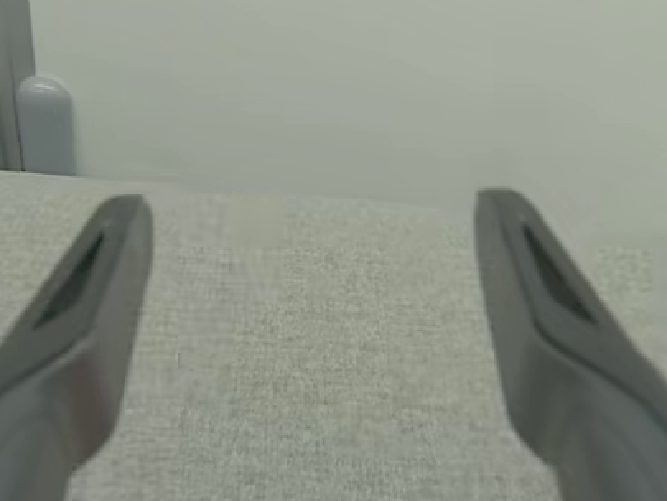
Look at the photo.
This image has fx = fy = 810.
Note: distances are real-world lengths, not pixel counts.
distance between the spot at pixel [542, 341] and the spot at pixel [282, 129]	554 millimeters.
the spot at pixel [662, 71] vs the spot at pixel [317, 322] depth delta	313 millimeters.
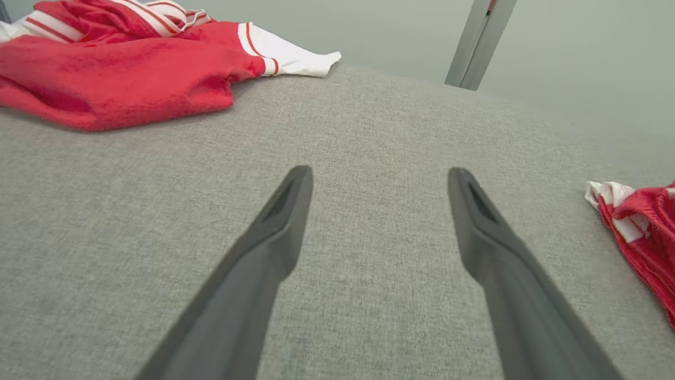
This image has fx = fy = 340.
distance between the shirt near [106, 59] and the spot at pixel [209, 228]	153 millimeters.
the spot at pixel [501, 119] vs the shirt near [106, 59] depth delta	99 millimeters.
